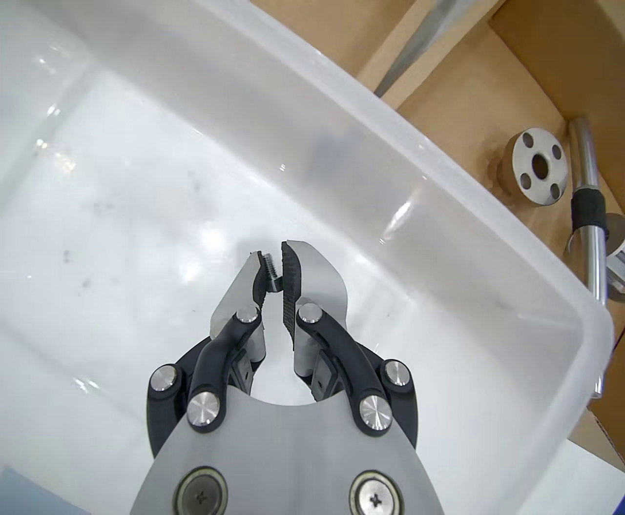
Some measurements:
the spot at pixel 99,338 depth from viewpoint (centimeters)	14.6
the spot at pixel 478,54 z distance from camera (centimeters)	18.4
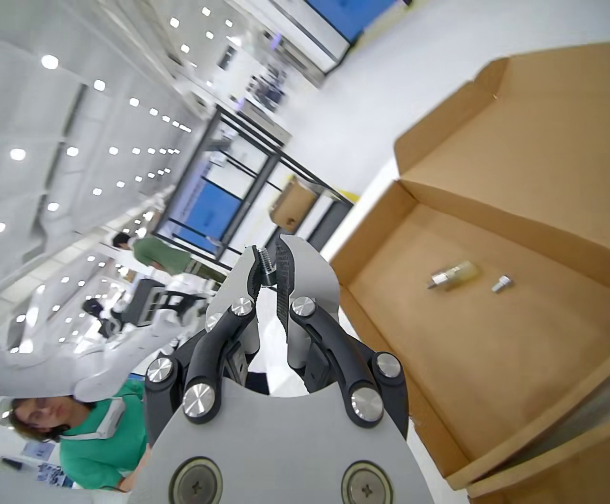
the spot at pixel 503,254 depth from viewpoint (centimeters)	25.2
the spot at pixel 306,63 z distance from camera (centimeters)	367.2
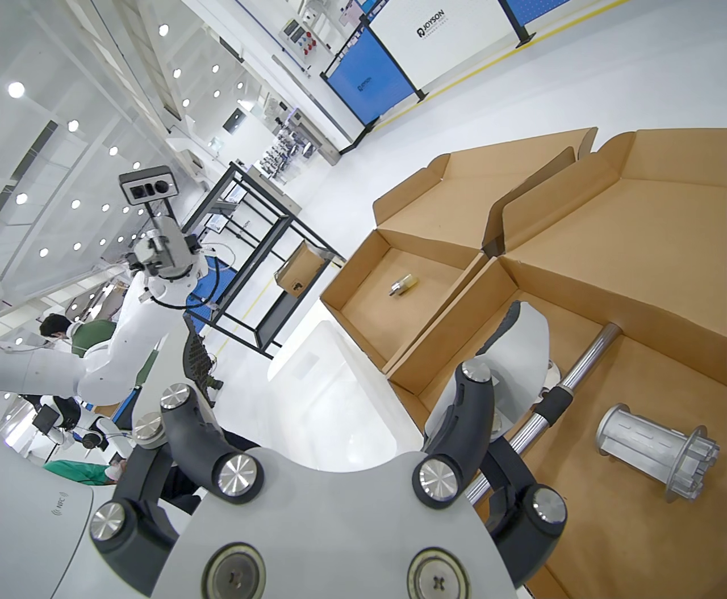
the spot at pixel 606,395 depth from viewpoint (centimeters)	22.9
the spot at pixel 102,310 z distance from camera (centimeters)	426.3
